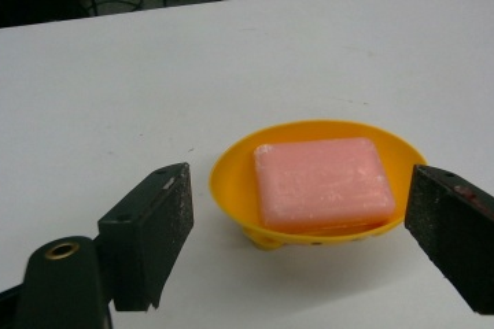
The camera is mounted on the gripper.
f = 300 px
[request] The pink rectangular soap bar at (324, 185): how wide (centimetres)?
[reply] 7.2 centimetres
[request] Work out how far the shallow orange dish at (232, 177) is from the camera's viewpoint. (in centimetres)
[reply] About 17.9 centimetres from the camera.
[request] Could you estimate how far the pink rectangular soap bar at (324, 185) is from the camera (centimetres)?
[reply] Depth: 16.5 centimetres.
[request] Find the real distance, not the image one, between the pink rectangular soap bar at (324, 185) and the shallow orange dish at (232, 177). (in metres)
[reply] It's about 0.055 metres.
